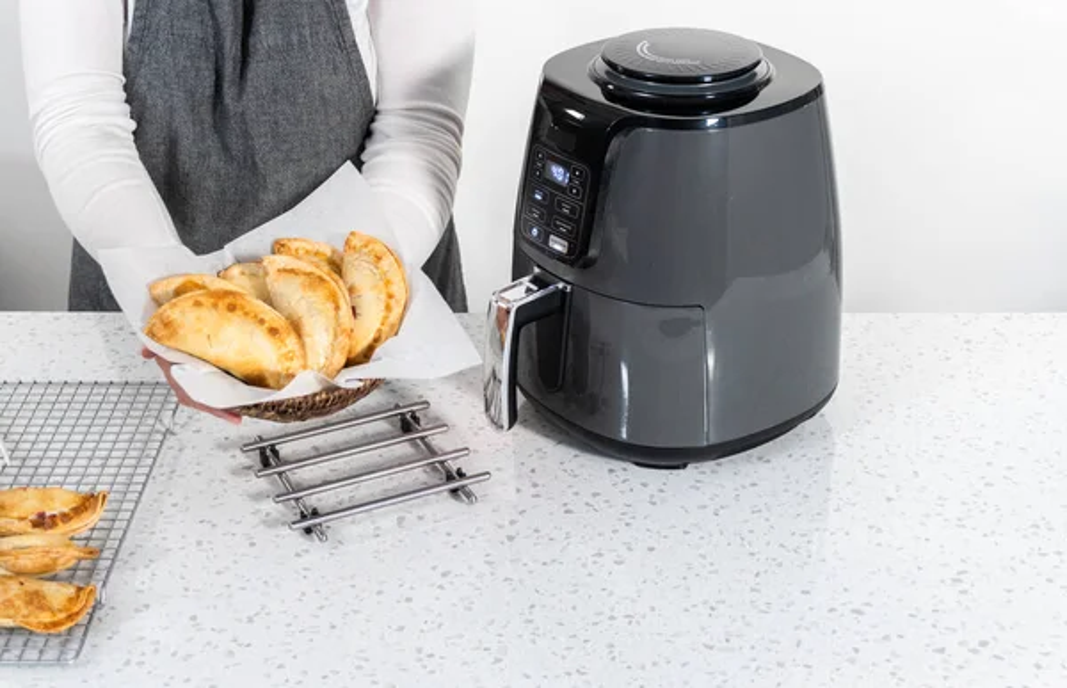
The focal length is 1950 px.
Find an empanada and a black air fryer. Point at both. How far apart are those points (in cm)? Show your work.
Empanada: at (232, 336), depth ~ 145.6 cm
Black air fryer: at (671, 249), depth ~ 143.6 cm
Difference across the image ~ 33.2 cm
Depth difference = 145.6 - 143.6 = 2.0 cm
Total distance = sqrt(difference across the image**2 + depth difference**2) = sqrt(33.2**2 + 2.0**2) = 33.3 cm
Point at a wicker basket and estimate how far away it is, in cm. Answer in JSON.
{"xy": [308, 404], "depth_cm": 147.4}
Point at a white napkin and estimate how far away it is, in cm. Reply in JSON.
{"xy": [313, 221], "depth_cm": 164.6}
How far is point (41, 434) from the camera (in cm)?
154.8
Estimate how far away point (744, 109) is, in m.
1.418
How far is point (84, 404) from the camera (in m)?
1.591
